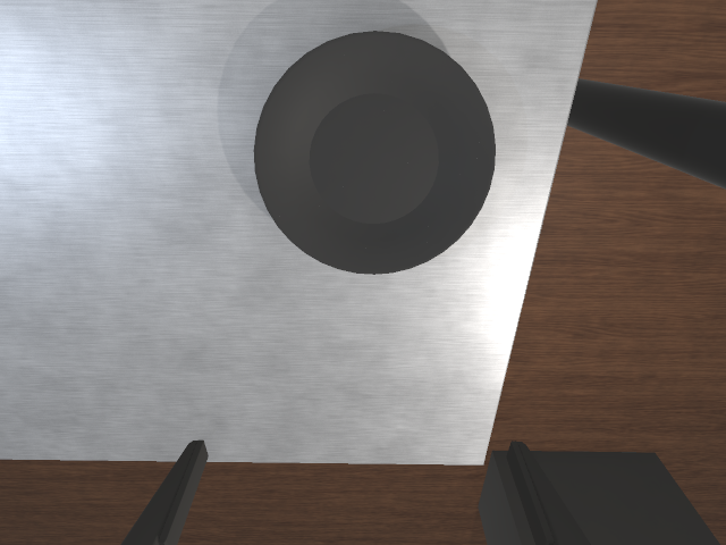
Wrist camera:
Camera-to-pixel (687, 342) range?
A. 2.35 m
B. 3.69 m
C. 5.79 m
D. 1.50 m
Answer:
D
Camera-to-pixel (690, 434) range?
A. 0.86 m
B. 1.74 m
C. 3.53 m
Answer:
B
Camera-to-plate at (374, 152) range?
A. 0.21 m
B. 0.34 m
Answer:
B
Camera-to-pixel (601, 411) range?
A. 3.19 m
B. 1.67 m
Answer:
B
